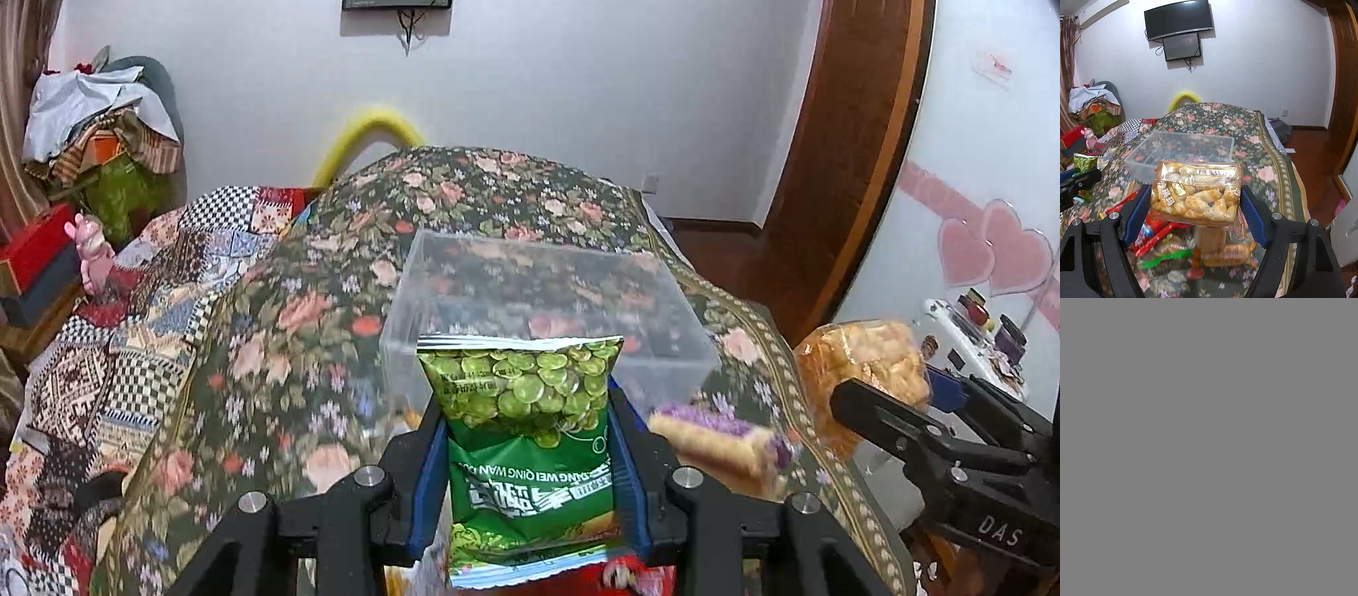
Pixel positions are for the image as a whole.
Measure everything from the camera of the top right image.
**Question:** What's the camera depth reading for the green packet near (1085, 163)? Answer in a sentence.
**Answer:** Looking through the camera, the green packet near (1085, 163) is about 0.130 meters away.

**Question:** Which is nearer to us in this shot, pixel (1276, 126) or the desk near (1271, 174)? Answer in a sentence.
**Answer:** Of pixel (1276, 126) and the desk near (1271, 174), the lower depth value goes to the desk near (1271, 174).

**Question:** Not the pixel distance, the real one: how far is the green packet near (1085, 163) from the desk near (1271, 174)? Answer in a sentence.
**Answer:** The distance separating the green packet near (1085, 163) and the desk near (1271, 174) is roughly 0.380 meters.

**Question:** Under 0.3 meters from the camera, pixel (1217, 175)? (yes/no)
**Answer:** yes

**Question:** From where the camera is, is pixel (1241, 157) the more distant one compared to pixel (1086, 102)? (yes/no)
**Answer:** no

